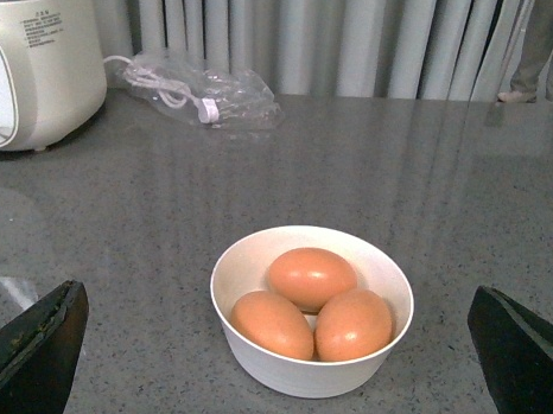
Up or down in the image to point at the egg @ (264, 317)?
Answer: down
If we only count the gripper's forward direction, how far is the small white bowl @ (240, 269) from the fingertips, in cm?
Answer: approximately 16.7 centimeters
From the jaws, how far left or right is the small white bowl, in cm?
Answer: left by 0.3 centimeters
What distance is the egg @ (264, 317) from the camera at, in cm?
Answer: approximately 26.5 centimeters
